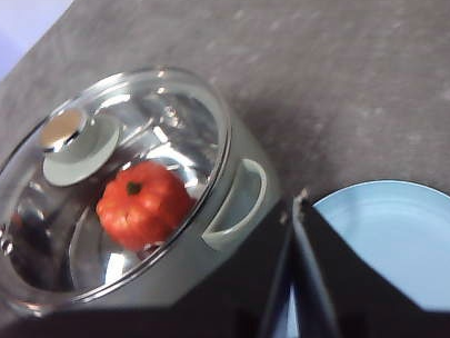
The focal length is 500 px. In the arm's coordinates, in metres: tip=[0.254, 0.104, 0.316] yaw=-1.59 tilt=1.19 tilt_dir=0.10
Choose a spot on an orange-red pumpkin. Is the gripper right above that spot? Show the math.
Orange-red pumpkin: pixel (142, 201)
Where the gripper would land: below the image
Error right in the image ≈ -0.192 m
Error up in the image ≈ 0.179 m
Image right, in the arm's axes = (cos(yaw), sin(yaw)) = (cos(-1.59), sin(-1.59)) = (-0.019, -1.000)
Image up, in the arm's axes = (-sin(yaw), cos(yaw)) = (1.000, -0.019)
Move = error right · image right + error up · image up = -0.192 · (-0.019, -1.000) + 0.179 · (1.000, -0.019) = (0.183, 0.189) m
New position = tip + move = (0.254, 0.104) + (0.183, 0.189) = (0.437, 0.293) m
Distance to move = √(0.183² + 0.189²) = 0.263 m
Lined up (within 0.02 m)? 0.263 ≥ 0.02, so no
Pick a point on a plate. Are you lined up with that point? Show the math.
Plate: pixel (419, 244)
Where the gripper would land: below the image
Error right in the image ≈ 0.029 m
Error up in the image ≈ 0.156 m
Image right, in the arm's axes = (cos(yaw), sin(yaw)) = (cos(-1.59), sin(-1.59)) = (-0.019, -1.000)
Image up, in the arm's axes = (-sin(yaw), cos(yaw)) = (1.000, -0.019)
Move = error right · image right + error up · image up = 0.029 · (-0.019, -1.000) + 0.156 · (1.000, -0.019) = (0.155, -0.032) m
New position = tip + move = (0.254, 0.104) + (0.155, -0.032) = (0.409, 0.072) m
Distance to move = √(0.155² + (-0.032)²) = 0.158 m
Lined up (within 0.02 m)? 0.158 ≥ 0.02, so no
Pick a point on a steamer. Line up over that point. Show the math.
Steamer: pixel (229, 184)
Where the gripper would land: below the image
Error right in the image ≈ -0.103 m
Error up in the image ≈ 0.164 m
Image right, in the arm's axes = (cos(yaw), sin(yaw)) = (cos(-1.59), sin(-1.59)) = (-0.019, -1.000)
Image up, in the arm's axes = (-sin(yaw), cos(yaw)) = (1.000, -0.019)
Move = error right · image right + error up · image up = -0.103 · (-0.019, -1.000) + 0.164 · (1.000, -0.019) = (0.166, 0.100) m
New position = tip + move = (0.254, 0.104) + (0.166, 0.100) = (0.420, 0.204) m
Distance to move = √(0.166² + 0.100²) = 0.194 m
Already lined up (within 0.02 m)? 0.194 ≥ 0.02, so no
